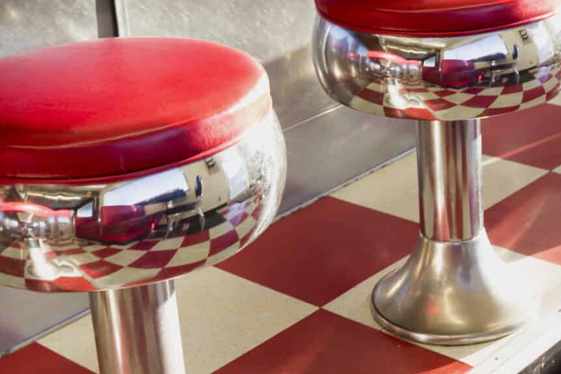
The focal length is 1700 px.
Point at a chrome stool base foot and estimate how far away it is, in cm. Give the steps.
Pixel: (450, 294)
Endpoints: (372, 298), (522, 292)
Apparent span = √((522 - 372)² + (298 - 292)²) = 150 px
Real span ≈ 21.0 cm
Depth = focal length · real span / apparent span = 1700 · 21.0 / 150 = 238.0 cm
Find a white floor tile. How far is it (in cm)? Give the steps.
Pixel: (203, 322)
Endpoints: (43, 344), (311, 305)
Apparent span = √((311 - 43)² + (344 - 305)²) = 271 px
Real span ≈ 38.8 cm
Depth = focal length · real span / apparent span = 1700 · 38.8 / 271 = 243.4 cm
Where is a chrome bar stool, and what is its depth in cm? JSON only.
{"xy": [448, 85], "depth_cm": 204.6}
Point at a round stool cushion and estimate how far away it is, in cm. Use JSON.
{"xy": [96, 111], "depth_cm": 175.2}
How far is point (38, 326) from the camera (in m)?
2.403
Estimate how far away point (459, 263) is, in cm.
236.5
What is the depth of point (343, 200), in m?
2.803
